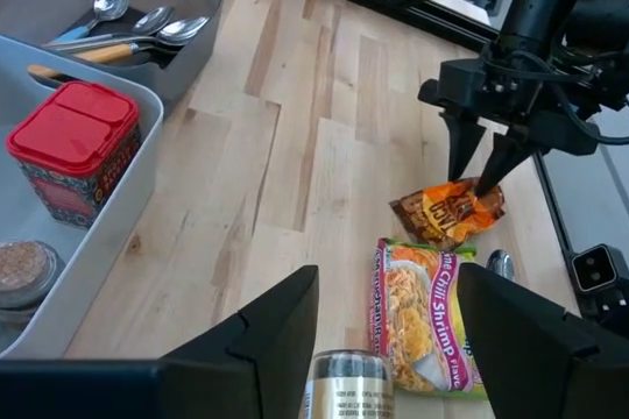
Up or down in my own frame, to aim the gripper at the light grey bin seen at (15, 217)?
Down.
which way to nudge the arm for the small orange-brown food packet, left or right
right
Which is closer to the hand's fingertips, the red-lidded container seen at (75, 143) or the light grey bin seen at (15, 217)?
red-lidded container
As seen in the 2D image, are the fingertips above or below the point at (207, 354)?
Above.
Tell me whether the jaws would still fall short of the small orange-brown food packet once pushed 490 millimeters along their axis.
No.
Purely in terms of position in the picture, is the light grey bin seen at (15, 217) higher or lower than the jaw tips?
Higher.
